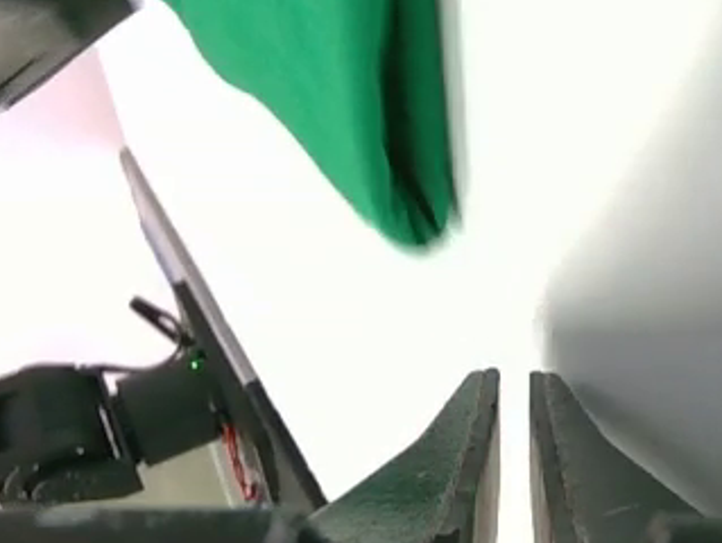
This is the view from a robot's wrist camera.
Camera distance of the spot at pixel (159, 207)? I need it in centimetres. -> The spot at pixel (159, 207) sits about 73.5 centimetres away.
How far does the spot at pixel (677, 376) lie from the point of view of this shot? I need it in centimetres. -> That's 13.3 centimetres.
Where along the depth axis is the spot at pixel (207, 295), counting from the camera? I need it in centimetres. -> The depth is 63.8 centimetres.
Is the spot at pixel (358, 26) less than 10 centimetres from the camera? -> no
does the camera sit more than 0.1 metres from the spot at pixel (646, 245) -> yes
